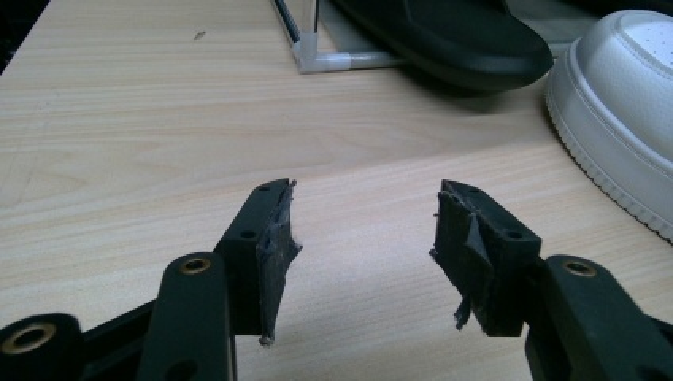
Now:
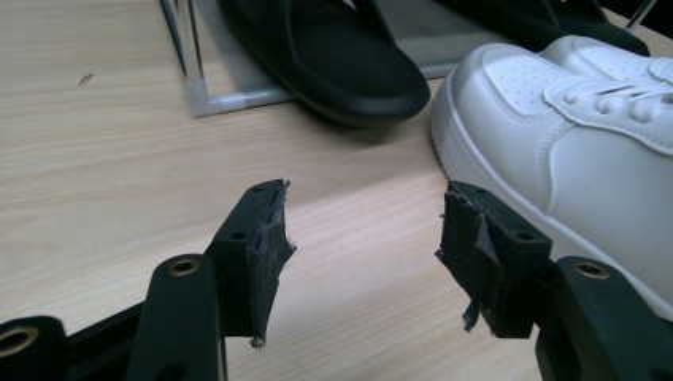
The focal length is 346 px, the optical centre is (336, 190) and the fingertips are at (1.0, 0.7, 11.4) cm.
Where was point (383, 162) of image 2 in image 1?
[494, 130]
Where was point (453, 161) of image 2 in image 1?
[576, 130]
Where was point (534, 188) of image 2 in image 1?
out of view
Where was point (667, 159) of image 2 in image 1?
out of view
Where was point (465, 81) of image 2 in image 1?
[599, 45]
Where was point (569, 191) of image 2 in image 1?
out of view
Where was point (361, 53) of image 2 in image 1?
[475, 19]
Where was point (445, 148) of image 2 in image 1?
[565, 118]
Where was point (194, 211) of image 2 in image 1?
[305, 154]
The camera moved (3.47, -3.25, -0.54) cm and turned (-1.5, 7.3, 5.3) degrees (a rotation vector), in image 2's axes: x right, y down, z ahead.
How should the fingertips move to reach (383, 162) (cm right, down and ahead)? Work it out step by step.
In image 1: (494, 130)
Lens distortion: small
With the camera's turn undone = (494, 130) rotated by (1.5, -7.3, -5.3) degrees = (438, 112)
Parallax in x = 438 - 383 = 55 px
Pixels from centre = 438 - 336 = 102 px
Depth = (focal length · move right - pixels from centre · move ahead) / parallax = (346 · 3.47 - 102 · (-0.54)) / 55 = (1200.62 - (-55.08)) / 55 = 1255.7 / 55 = 22.8 cm
Right of the camera = (x - centre x) · depth / focal length = (383 - 336) · 22.8 / 346 = 3.1 cm
Down from the camera = (y - centre y) · depth / focal length = (162 - 190) · 22.8 / 346 = -1.8 cm
From the fingertips = (right, down, depth) - fingertips = (3.1, -1.8, 22.8) - (1.0, 0.7, 11.4) = (2.1, -2.5, 11.4) cm
Would the fingertips close on that exact spot? no
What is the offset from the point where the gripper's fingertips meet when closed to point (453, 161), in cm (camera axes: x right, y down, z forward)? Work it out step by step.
In image 1: (576, 130)
Lens distortion: small
With the camera's turn undone = (576, 130) rotated by (1.5, -7.3, -5.3) degrees = (511, 107)
Parallax in x = 511 - 453 = 58 px
Pixels from centre = 511 - 336 = 175 px
Depth = (focal length · move right - pixels from centre · move ahead) / parallax = (346 · 3.47 - 175 · (-0.54)) / 58 = (1200.62 - (-94.5)) / 58 = 1295.12 / 58 = 22.3 cm
Right of the camera = (x - centre x) · depth / focal length = (453 - 336) · 22.3 / 346 = 7.5 cm
Down from the camera = (y - centre y) · depth / focal length = (161 - 190) · 22.3 / 346 = -1.9 cm
From the fingertips = (right, down, depth) - fingertips = (7.5, -1.9, 22.3) - (1.0, 0.7, 11.4) = (6.5, -2.6, 10.9) cm
Would the fingertips close on that exact spot? no
